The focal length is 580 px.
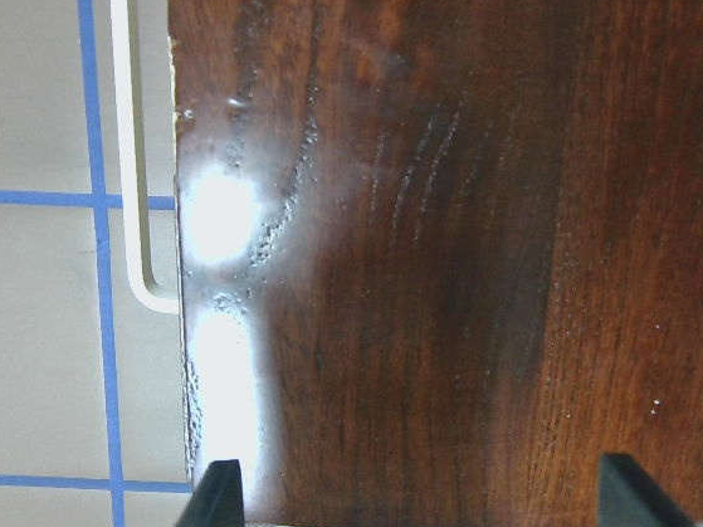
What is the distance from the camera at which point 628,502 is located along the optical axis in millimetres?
126

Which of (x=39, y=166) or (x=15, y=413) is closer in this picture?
(x=39, y=166)

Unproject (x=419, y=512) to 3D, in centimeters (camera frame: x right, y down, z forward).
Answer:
(3.0, 10.8, 25.3)

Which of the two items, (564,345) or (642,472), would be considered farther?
(564,345)

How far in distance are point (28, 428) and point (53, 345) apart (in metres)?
0.078

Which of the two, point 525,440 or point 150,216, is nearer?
point 525,440

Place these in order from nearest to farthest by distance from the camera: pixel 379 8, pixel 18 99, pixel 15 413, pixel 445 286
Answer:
1. pixel 379 8
2. pixel 445 286
3. pixel 18 99
4. pixel 15 413

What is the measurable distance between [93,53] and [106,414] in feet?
0.911

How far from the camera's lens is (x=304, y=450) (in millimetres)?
248

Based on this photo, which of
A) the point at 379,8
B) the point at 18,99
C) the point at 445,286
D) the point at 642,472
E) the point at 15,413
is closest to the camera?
the point at 642,472

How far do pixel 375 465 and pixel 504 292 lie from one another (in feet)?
0.302

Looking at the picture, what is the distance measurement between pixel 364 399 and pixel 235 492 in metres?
0.106

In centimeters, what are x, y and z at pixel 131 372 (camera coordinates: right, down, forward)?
(-17.4, 8.7, 46.9)

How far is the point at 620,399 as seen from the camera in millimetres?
238

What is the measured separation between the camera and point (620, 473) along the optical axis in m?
0.131

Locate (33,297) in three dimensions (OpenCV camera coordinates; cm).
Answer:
(-24.5, 2.6, 45.8)

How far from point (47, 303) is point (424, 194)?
35.9cm

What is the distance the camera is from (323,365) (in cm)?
23.8

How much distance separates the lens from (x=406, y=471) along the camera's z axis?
0.816 ft

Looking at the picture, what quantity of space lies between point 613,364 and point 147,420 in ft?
1.230

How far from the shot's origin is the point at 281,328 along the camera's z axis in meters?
0.235

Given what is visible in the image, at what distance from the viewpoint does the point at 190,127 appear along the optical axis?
0.714 feet

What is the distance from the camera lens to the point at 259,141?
21.8 centimetres
